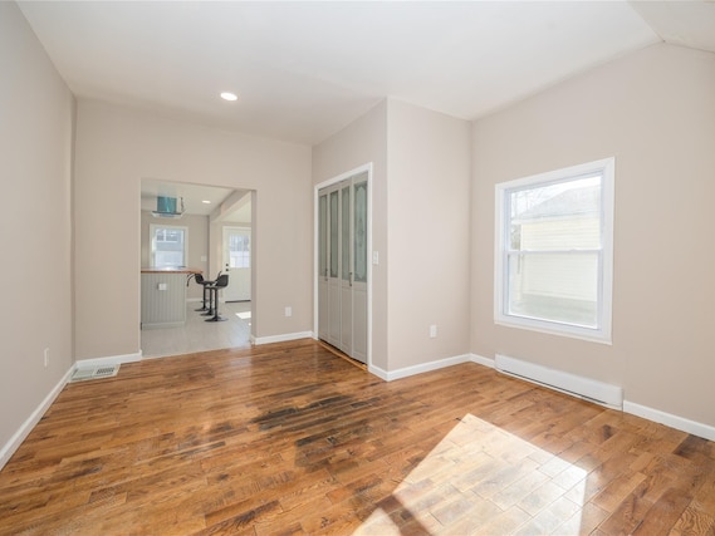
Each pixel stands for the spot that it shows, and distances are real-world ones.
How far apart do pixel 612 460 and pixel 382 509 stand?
4.87 ft

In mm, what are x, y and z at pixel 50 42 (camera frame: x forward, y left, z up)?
(2555, 2303, 1701)

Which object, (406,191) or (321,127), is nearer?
(406,191)

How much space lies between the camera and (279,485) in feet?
5.97

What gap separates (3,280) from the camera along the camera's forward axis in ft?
6.51

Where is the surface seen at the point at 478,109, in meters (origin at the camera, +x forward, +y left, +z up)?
(3.61, -1.31, 1.71)

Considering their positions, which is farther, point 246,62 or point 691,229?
point 246,62

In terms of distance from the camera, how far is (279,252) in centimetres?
474

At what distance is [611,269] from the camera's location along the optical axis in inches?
108

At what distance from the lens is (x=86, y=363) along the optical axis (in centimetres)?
361

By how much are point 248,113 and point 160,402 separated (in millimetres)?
3052

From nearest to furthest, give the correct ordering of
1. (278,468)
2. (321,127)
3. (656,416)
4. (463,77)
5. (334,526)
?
(334,526)
(278,468)
(656,416)
(463,77)
(321,127)

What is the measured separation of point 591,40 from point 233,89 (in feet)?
9.93

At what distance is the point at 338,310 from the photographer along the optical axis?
4316 mm

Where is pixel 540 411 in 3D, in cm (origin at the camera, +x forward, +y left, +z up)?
(268, -148, -115)

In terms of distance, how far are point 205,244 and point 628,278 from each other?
991cm

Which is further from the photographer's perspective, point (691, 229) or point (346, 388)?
point (346, 388)

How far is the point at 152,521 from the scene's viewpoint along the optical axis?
1.57 metres

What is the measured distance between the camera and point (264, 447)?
219 cm

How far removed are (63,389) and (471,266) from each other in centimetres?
425

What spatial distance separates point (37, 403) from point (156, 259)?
7.67m

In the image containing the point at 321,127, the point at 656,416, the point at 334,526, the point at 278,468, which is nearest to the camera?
the point at 334,526

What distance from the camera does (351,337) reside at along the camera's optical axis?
13.2ft
